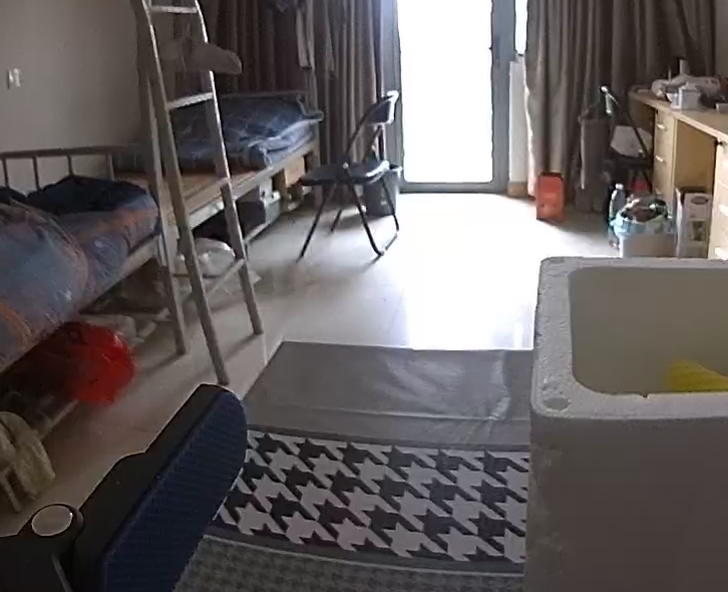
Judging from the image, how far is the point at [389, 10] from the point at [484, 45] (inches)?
25.6 in.
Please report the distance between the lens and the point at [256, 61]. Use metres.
3.789 m.
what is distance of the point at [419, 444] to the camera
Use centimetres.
47.6 cm.
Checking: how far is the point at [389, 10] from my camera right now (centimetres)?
355.2 cm.
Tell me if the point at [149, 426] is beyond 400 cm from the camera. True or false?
False.
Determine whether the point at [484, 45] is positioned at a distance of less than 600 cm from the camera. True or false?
True.
